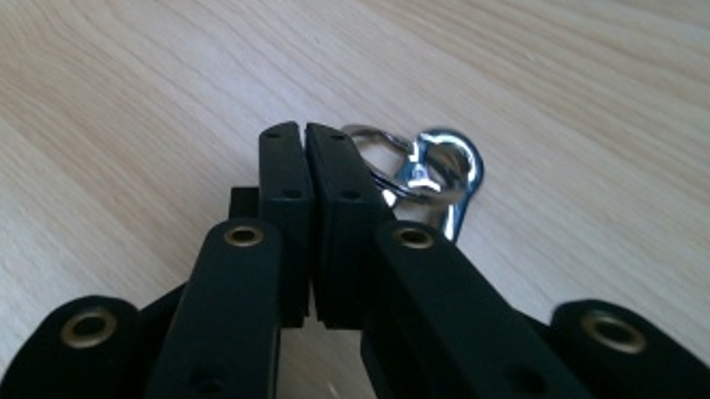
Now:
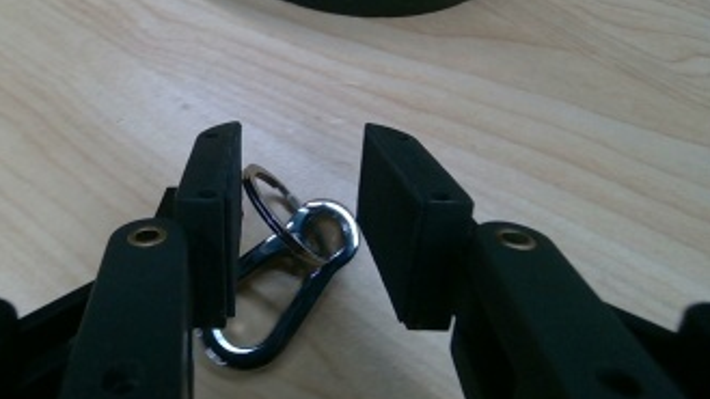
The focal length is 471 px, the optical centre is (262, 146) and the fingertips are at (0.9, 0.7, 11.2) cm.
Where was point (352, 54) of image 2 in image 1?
out of view
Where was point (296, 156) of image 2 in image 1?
[502, 90]
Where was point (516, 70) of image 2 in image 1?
out of view
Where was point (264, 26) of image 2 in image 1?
out of view
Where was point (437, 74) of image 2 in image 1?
[657, 23]
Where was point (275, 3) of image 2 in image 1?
out of view
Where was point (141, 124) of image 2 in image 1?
[339, 46]
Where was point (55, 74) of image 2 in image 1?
out of view
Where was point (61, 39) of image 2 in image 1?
out of view
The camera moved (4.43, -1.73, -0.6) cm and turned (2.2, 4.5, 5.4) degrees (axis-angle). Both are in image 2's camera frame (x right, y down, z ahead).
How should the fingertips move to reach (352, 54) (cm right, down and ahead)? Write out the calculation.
Same point in image 1: out of view, so can't triangulate
Depth by eye ≈ 15.3 cm
Right of the camera = (x − centre x) × depth ÷ focal length = (352 − 262) × 15.3 ÷ 471 = 2.9 cm
Down from the camera = (y − centre y) × depth ÷ focal length = (54 − 146) × 15.3 ÷ 471 = -3.0 cm
From the fingertips = (right, down, depth) − fingertips = (2.9, -3.0, 15.3) − (0.9, 0.7, 11.2) = (2.0, -3.7, 4.1) cm
Would closing now pinch that exact spot? no
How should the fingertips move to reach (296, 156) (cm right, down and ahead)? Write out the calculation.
Same point in image 1: (502, 90)
Lens distortion: small
Corrected for the turn = (502, 90) rotated by (-2.2, -4.5, -5.4) degrees = (451, 90)
Disparity in x = 451 − 296 = 155 px
Pixels from centre = 451 − 262 = 189 px
Depth = (focal length × move right − pixels from centre × move ahead) ÷ disparity = (471 × 4.43 − 189 × (-0.6)) ÷ 155 = (2086.53 − (-113.4)) ÷ 155 = 2199.93 ÷ 155 = 14.2 cm
Right of the camera = (x − centre x) × depth ÷ focal length = (296 − 262) × 14.2 ÷ 471 = 1.0 cm
Down from the camera = (y − centre y) × depth ÷ focal length = (156 − 146) × 14.2 ÷ 471 = 0.3 cm
From the fingertips = (right, down, depth) − fingertips = (1.0, 0.3, 14.2) − (0.9, 0.7, 11.2) = (0.1, -0.4, 3.0) cm
Would closing now pinch that exact spot? no
